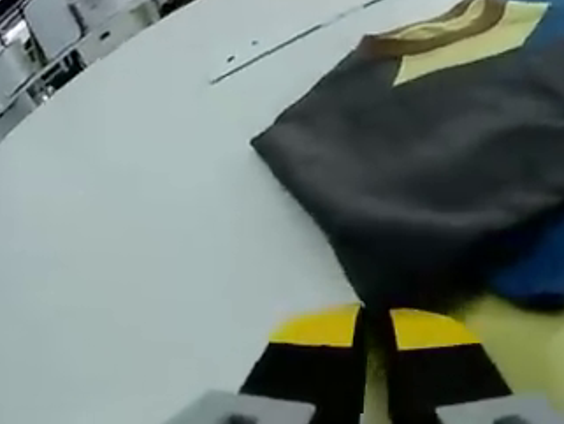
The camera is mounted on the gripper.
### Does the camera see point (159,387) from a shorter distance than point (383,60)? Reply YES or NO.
YES

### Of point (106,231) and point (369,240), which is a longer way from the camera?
point (106,231)

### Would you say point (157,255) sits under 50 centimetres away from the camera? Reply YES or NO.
YES

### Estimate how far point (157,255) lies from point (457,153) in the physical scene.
17 centimetres

